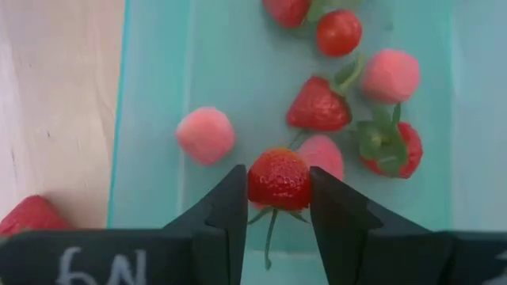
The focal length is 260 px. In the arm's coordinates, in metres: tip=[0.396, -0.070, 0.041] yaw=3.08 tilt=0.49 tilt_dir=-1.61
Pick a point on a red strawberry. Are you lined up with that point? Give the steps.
Red strawberry: at (279, 178)
Spot straight below the gripper: (277, 184)
Offset right in the picture: about 0.000 m
Offset up in the picture: about 0.003 m
Picture right, in the arm's axes = (cos(yaw), sin(yaw)) = (cos(3.08), sin(3.08)) = (-0.998, 0.062)
Picture up, in the arm's axes = (-sin(yaw), cos(yaw)) = (-0.062, -0.998)
Move = offset right * picture right + offset up * picture up = 0.000 * (-0.998, 0.062) + 0.003 * (-0.062, -0.998) = (0.000, -0.003) m
New position = tip + move = (0.396, -0.070) + (0.000, -0.003) = (0.396, -0.073) m
Length of the move = sqrt(0.000^2 + (-0.003)^2) = 0.003 m
Lined up (within 0.02 m)? 0.003 < 0.02, so yes
